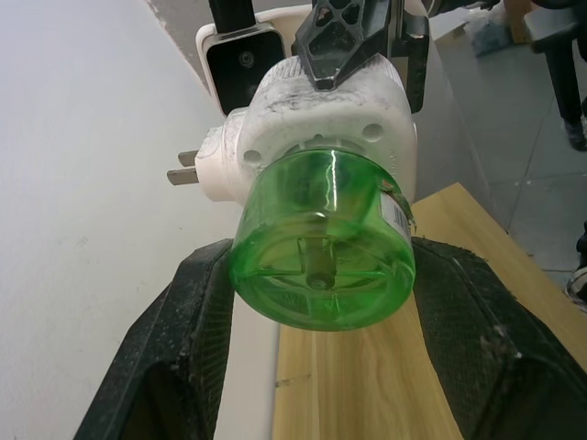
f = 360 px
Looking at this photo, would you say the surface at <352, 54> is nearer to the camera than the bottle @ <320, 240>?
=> No.
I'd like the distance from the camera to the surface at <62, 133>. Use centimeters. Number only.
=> 30.2
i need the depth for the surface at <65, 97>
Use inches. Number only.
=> 12.9
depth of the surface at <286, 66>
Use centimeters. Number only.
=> 11.2
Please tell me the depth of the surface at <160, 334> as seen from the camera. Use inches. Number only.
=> 2.4
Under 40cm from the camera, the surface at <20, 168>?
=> Yes.
